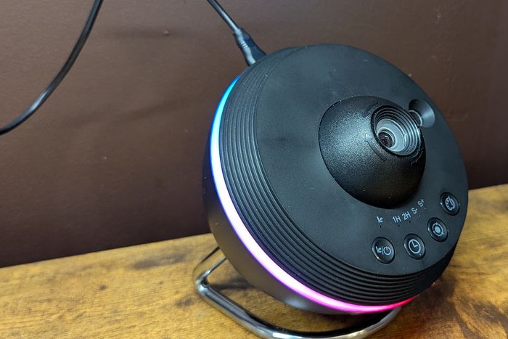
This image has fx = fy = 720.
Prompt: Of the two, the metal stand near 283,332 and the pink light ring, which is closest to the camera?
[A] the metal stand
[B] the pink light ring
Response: B

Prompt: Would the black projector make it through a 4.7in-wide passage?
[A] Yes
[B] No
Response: B

